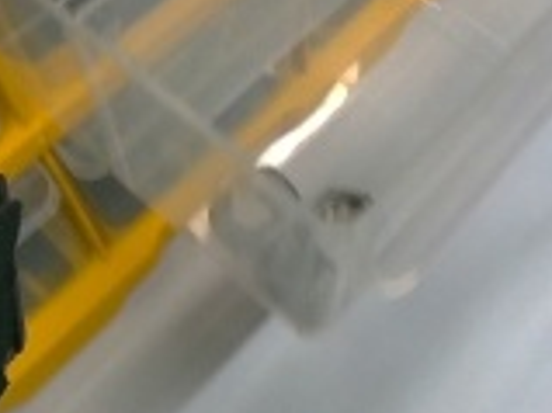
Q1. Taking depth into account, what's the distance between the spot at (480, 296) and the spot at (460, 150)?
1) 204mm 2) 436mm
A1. 1)

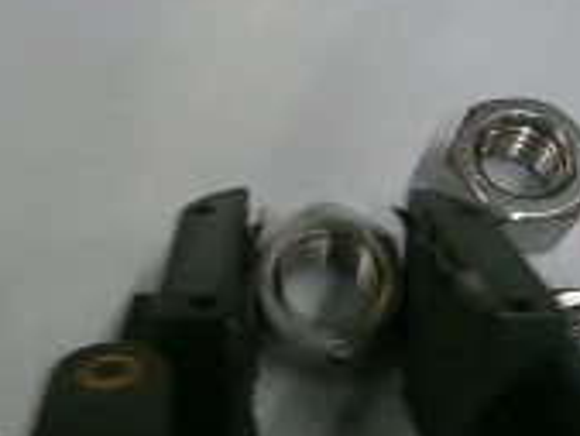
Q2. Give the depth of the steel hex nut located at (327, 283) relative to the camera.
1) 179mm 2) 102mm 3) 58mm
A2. 2)

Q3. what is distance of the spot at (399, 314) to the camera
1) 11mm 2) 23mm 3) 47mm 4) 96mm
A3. 4)

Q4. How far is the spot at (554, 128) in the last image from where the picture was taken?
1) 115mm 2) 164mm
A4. 1)

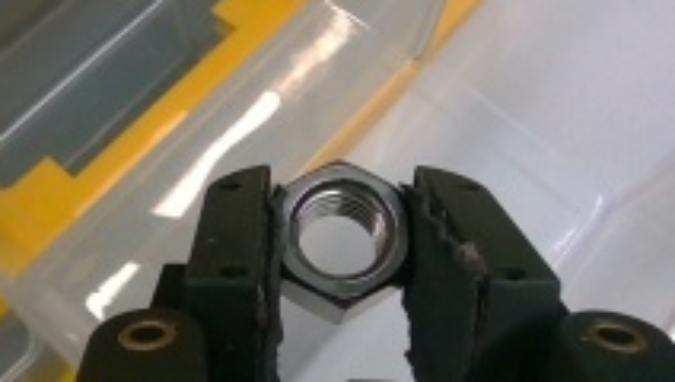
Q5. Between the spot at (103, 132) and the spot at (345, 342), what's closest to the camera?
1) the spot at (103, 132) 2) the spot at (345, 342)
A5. 1)

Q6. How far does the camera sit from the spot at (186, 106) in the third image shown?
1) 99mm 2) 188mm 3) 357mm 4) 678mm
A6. 2)

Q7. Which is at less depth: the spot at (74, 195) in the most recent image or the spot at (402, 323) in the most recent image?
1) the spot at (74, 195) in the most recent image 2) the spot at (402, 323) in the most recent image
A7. 1)

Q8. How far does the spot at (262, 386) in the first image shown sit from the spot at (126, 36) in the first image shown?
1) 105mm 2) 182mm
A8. 2)

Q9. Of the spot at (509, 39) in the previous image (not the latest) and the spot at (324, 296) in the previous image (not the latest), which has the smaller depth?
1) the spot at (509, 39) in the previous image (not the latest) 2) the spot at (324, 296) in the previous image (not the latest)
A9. 2)

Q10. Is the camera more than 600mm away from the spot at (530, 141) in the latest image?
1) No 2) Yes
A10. 1)

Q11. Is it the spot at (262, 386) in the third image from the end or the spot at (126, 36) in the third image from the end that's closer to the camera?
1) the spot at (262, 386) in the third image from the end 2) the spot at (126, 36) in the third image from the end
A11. 2)

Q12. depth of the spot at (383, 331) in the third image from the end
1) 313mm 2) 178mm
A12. 1)

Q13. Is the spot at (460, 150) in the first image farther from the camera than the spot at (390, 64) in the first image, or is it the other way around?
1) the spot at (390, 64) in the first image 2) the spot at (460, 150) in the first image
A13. 1)

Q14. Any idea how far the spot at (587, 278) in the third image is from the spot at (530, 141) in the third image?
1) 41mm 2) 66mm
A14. 2)

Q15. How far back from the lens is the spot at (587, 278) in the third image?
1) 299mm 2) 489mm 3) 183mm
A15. 1)

